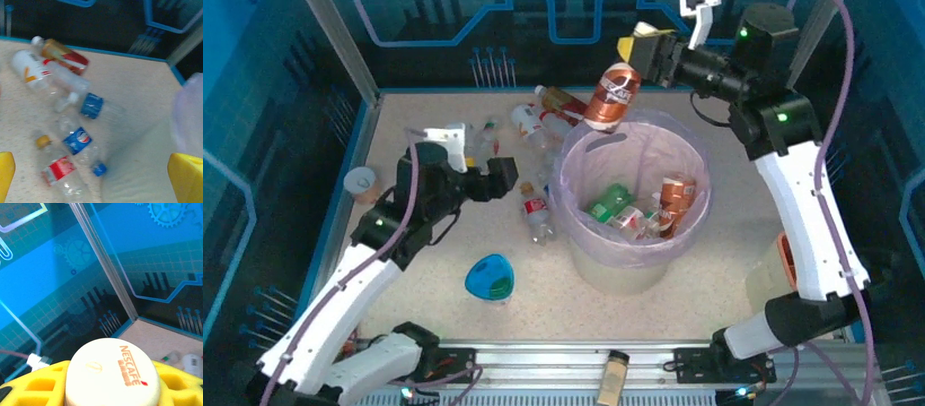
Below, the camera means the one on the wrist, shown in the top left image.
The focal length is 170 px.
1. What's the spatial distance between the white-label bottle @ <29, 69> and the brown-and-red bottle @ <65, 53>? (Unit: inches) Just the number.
5.0
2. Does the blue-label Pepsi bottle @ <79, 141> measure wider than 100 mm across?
no
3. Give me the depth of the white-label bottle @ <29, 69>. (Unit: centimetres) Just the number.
40.2
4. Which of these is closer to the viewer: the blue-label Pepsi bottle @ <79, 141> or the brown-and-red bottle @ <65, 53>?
blue-label Pepsi bottle
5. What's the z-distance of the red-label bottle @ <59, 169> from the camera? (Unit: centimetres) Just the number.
30.1
